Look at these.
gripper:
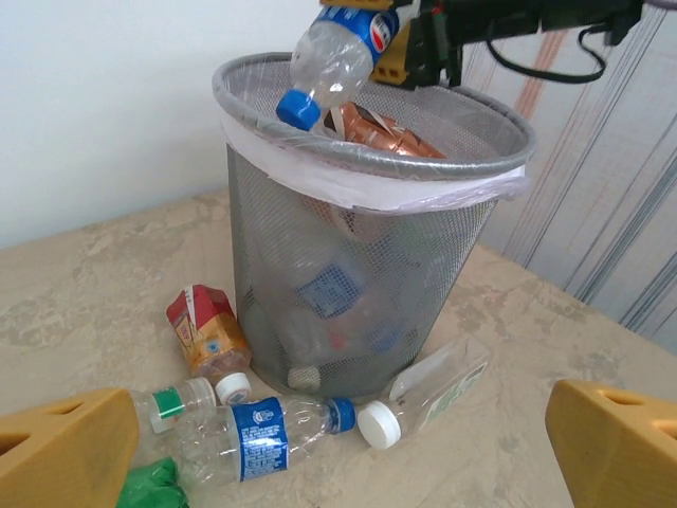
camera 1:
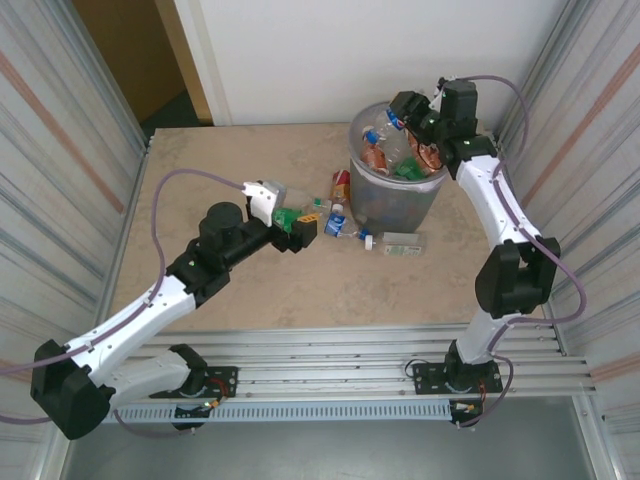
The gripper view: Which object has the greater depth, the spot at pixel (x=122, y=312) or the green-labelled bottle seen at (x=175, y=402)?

spot at pixel (x=122, y=312)

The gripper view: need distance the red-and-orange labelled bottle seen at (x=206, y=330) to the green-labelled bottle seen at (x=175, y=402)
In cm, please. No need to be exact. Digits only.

7

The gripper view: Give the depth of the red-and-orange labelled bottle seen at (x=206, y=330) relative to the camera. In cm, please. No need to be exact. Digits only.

40

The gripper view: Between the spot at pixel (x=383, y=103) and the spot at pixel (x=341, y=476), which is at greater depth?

spot at pixel (x=383, y=103)

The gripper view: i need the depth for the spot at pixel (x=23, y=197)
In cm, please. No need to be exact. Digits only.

54

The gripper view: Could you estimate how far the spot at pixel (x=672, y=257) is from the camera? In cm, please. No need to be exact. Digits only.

59

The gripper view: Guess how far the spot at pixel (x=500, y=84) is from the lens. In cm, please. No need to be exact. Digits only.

68

